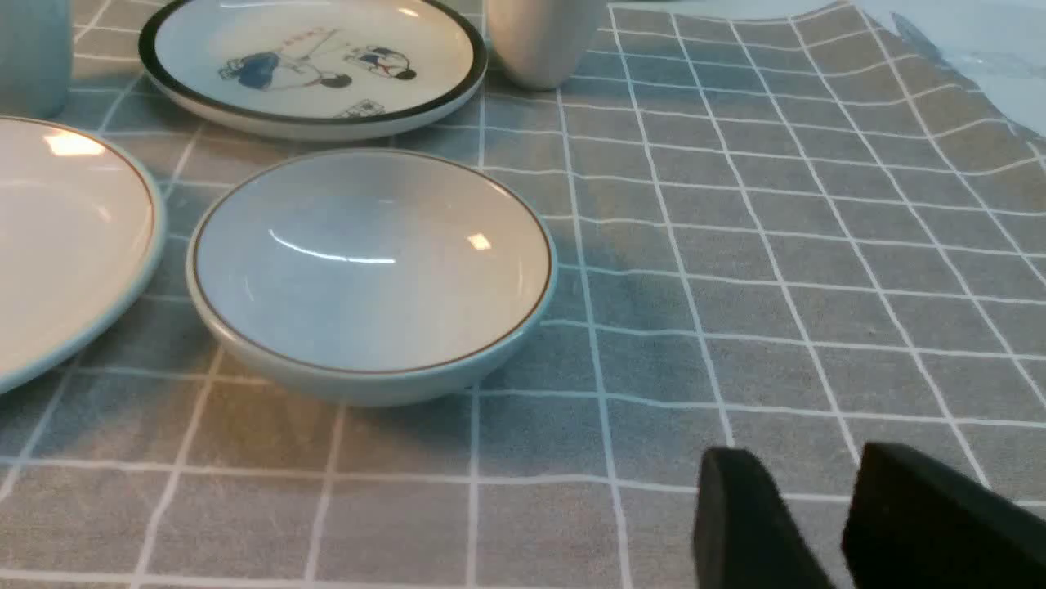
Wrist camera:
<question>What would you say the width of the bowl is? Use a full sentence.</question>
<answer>To fit around the bowl, the fingers should spread 13.0 cm.</answer>
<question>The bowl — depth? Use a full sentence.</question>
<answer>The bowl is at a depth of 31.5 cm.</answer>
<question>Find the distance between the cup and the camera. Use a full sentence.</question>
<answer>The camera is separated from the cup by 36.0 cm.</answer>
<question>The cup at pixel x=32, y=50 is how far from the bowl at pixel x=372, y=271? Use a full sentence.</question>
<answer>A string stretched from the bowl to the cup would measure 21.2 cm.</answer>
